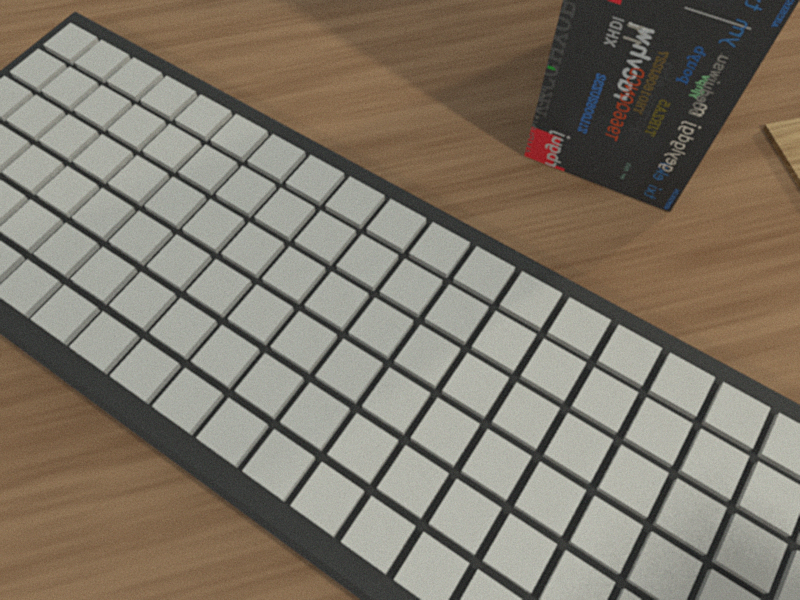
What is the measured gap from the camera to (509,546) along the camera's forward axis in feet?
0.673

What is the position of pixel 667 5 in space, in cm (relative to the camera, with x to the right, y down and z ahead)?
(8.1, -8.9, 21.0)

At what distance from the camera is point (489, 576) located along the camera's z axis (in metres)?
0.204

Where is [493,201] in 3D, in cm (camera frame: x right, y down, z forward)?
(3.9, -4.1, 28.6)

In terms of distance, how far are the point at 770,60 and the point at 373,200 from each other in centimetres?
20.6

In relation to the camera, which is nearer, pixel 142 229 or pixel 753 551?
pixel 753 551

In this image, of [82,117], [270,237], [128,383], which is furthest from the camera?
[82,117]

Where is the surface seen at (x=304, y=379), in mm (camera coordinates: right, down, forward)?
(-32, 27, 232)

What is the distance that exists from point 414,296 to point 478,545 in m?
0.085

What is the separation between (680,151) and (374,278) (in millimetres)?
122

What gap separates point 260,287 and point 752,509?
17.4cm

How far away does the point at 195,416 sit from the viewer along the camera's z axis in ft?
0.733

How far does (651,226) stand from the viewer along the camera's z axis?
28.0cm

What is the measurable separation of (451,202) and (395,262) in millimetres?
48

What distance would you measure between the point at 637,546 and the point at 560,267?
108mm

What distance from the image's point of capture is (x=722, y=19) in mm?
205

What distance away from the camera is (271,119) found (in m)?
0.284

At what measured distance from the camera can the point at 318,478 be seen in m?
0.214

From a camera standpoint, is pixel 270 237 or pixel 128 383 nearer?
pixel 128 383

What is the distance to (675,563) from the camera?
7.99 inches

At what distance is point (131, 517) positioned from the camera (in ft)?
0.750

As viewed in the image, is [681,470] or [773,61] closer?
[681,470]

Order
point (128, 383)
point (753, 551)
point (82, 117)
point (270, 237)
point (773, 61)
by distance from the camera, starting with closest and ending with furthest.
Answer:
point (753, 551) < point (128, 383) < point (270, 237) < point (82, 117) < point (773, 61)
